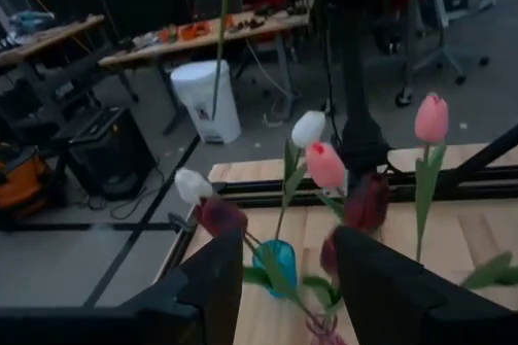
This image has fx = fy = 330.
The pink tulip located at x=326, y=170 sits twenty centimetres from the gripper's fingertips.
